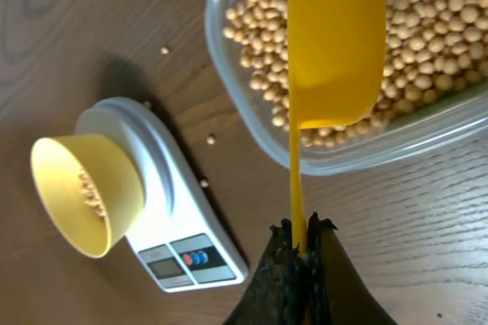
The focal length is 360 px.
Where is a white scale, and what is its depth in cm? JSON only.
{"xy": [181, 246], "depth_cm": 36.0}
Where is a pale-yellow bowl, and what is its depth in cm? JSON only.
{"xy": [55, 164], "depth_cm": 34.6}
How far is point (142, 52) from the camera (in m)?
0.333
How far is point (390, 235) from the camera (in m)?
0.252
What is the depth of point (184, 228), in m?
0.345
